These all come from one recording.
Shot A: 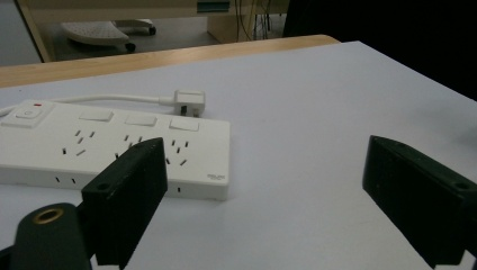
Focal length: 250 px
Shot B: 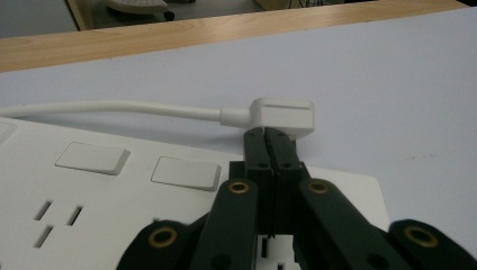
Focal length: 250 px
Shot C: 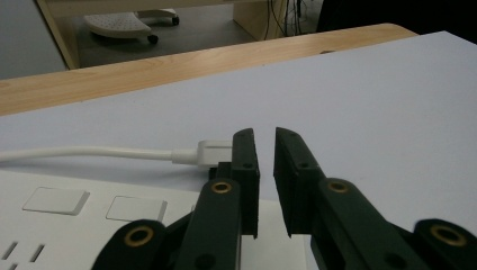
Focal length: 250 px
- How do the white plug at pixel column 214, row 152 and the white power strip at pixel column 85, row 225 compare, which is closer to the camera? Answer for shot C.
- the white power strip
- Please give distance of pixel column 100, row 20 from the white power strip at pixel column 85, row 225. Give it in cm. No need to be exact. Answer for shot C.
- 179 cm
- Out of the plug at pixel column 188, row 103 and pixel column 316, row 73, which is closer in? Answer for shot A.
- the plug at pixel column 188, row 103
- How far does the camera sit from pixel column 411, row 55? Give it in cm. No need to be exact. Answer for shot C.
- 36 cm
